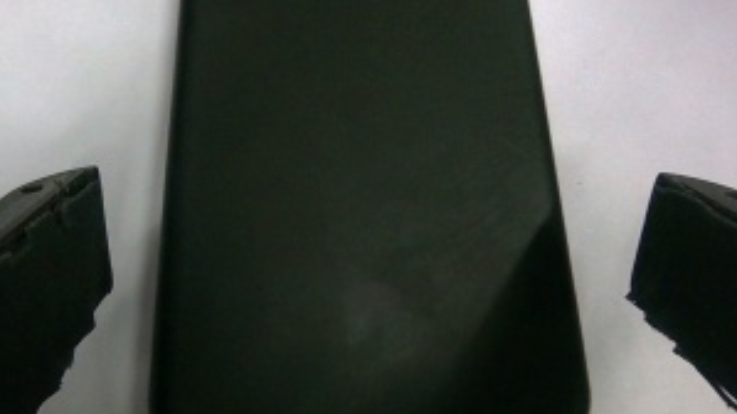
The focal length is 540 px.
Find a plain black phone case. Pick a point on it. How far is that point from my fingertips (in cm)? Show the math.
Where the fingertips would meet: at (366, 206), depth: about 11.4 cm
Plain black phone case: at (368, 336), depth: about 9.7 cm
Ahead = object depth - fingertip depth = 9.7 - 11.4 = -1.7 cm
Right of the fingertips: about -0.1 cm
Down from the fingertips: about 2.3 cm
Total distance = sqrt(ahead^2 + right^2 + down^2) = sqrt((-1.7)^2 + (-0.1)^2 + 2.3^2) = 2.9 cm
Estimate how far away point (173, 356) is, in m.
0.094
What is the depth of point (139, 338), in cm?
10.0
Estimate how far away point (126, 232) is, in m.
0.106
